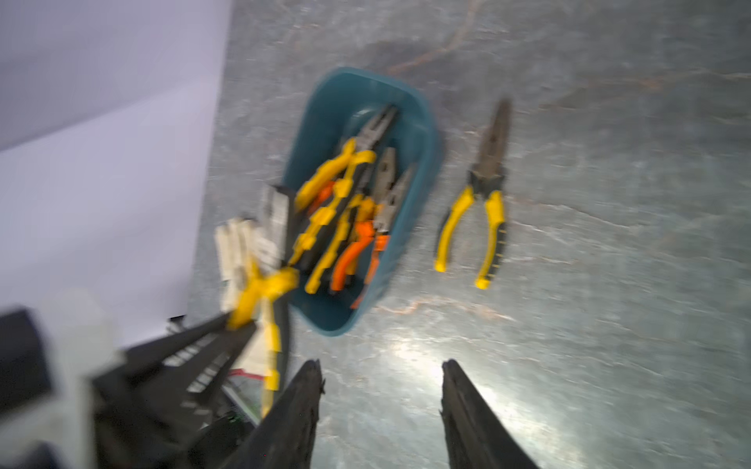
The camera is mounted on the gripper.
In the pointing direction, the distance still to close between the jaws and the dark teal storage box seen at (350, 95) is 268 mm.
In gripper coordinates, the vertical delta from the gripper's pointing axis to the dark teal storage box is 80 mm up.
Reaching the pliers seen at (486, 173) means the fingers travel 99 mm right, 21 mm up and 177 mm forward.
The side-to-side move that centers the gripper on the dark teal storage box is 33 mm left.
